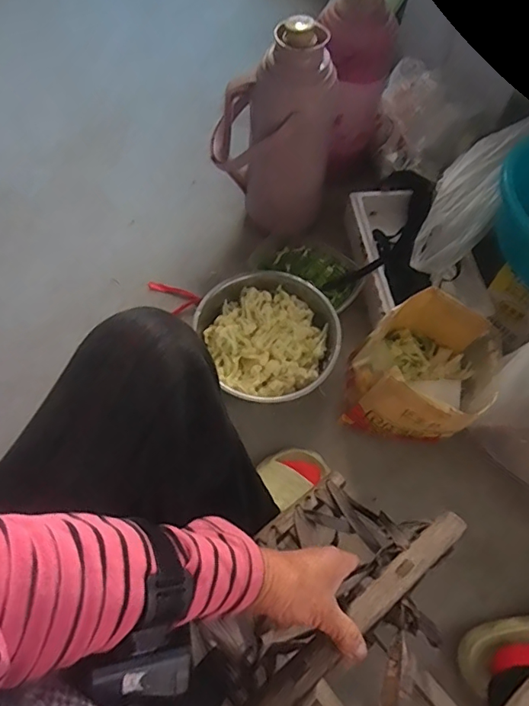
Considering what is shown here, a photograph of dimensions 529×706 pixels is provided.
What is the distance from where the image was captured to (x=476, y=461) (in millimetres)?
822

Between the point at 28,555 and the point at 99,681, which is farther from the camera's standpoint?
the point at 99,681

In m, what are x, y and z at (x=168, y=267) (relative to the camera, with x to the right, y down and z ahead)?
(-0.191, -0.172, 1.005)

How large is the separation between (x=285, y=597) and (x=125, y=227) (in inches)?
32.73

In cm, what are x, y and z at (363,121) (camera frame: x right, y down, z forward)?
(20.0, -47.0, 101.9)

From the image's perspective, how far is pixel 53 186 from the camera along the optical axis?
3.389 ft

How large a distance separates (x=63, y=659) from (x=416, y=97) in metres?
1.09

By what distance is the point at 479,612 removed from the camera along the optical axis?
727 millimetres

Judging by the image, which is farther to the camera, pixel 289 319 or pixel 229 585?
pixel 289 319

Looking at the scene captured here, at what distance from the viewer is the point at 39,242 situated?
1.04 meters

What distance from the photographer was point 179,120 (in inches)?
46.80

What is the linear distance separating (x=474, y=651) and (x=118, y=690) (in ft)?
1.80

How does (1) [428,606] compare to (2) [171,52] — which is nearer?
(1) [428,606]

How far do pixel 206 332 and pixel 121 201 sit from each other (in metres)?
0.42

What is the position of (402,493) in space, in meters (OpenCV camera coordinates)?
(0.220, 0.225, 0.804)

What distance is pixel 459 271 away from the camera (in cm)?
96.1

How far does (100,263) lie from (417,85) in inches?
29.10

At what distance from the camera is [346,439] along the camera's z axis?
2.776 feet

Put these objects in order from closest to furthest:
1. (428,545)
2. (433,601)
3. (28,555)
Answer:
(28,555), (428,545), (433,601)

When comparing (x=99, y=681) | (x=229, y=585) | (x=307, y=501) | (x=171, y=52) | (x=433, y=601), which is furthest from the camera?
(x=171, y=52)

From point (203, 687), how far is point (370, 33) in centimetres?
98.8

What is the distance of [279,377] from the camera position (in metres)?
0.82

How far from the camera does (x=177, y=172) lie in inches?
43.95
